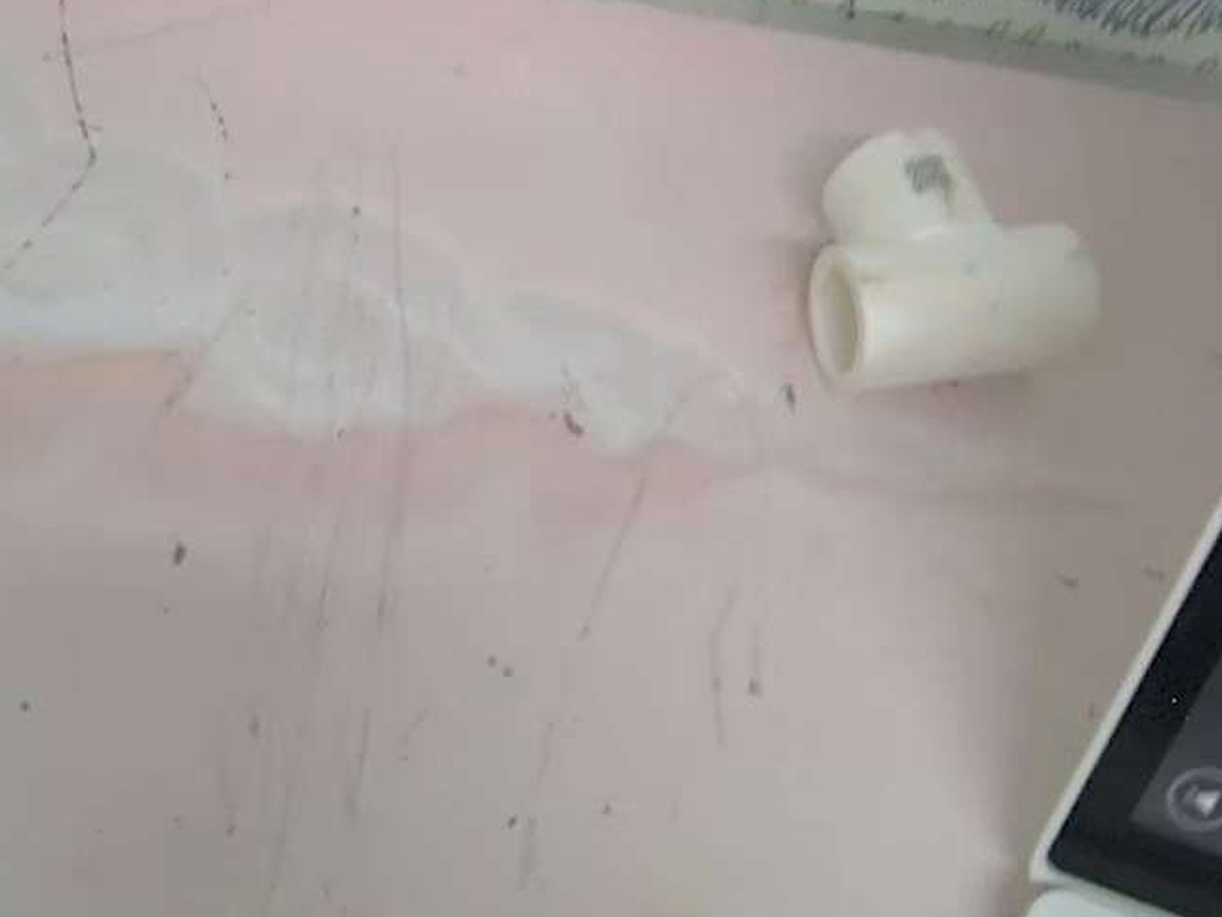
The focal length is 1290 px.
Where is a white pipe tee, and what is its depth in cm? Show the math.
Pixel: (935, 286)
Edges: (814, 261), (1093, 261)
Size in the image = 1093 - 814 = 279 px
True size ≈ 6.5 cm
Depth = focal length * true size / size in the image = 1290 * 6.5 / 279 = 30.1 cm
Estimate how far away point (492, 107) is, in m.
0.368
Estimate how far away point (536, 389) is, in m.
0.313
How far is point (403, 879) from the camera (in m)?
0.243
